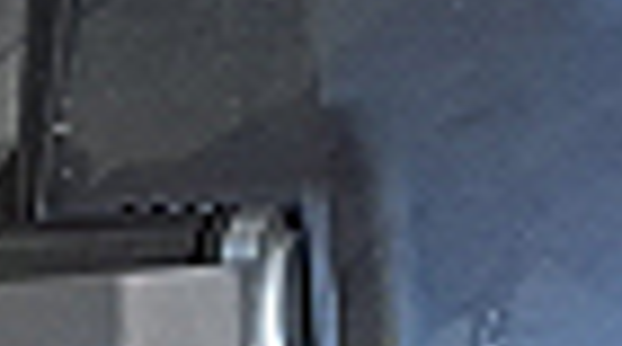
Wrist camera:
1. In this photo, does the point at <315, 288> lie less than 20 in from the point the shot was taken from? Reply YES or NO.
YES
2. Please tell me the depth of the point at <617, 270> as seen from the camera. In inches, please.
The depth is 15.4 in.
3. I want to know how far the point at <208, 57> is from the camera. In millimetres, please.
That's 488 mm.
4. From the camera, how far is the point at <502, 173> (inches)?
Depth: 16.1 in.
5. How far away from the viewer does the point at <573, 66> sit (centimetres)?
Depth: 41.3 cm.
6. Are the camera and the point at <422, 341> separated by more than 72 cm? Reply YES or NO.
NO
